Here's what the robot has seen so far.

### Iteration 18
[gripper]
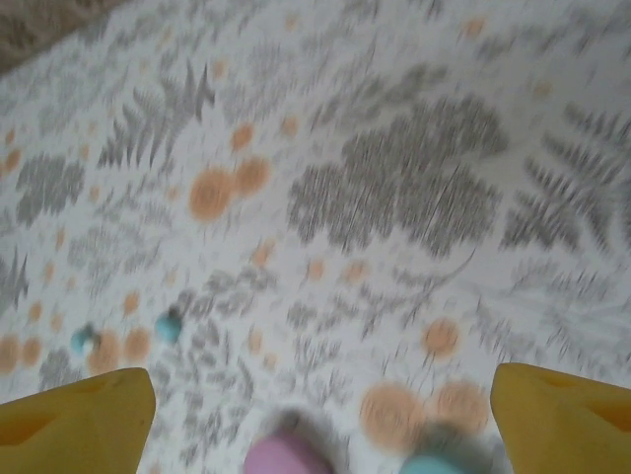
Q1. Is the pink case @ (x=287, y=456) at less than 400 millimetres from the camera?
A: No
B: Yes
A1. B

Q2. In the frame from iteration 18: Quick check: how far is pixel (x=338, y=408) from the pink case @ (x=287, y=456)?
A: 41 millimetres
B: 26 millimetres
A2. A

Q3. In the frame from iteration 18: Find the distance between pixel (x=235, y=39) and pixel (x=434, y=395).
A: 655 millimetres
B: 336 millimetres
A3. B


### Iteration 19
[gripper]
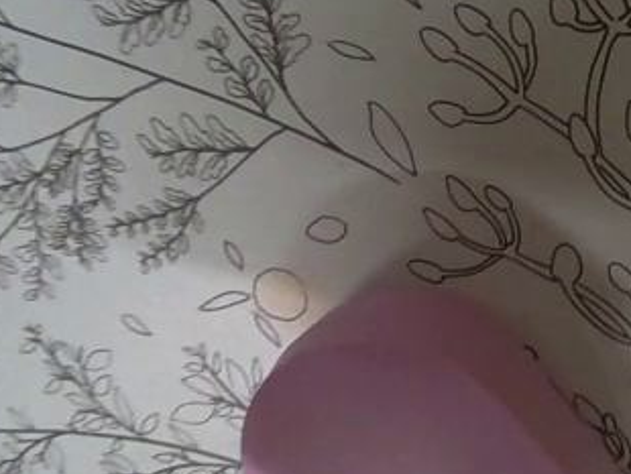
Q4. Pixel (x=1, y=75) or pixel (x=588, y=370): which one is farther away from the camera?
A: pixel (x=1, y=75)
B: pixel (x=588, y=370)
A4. A

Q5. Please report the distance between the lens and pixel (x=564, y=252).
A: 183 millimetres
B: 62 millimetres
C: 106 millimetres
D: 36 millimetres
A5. C

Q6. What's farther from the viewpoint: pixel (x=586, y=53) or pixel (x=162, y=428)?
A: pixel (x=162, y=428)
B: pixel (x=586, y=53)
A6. A

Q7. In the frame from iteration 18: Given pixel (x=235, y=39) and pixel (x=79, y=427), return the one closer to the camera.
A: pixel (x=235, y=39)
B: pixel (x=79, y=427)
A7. B

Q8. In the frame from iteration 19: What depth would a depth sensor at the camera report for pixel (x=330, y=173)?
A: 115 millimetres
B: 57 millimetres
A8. A

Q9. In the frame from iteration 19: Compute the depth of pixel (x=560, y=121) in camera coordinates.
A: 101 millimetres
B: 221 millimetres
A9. A

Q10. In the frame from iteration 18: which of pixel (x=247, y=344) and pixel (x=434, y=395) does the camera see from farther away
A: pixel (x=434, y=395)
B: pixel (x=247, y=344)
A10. B

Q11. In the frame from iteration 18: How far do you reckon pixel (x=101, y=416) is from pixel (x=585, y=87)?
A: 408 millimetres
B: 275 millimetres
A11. B

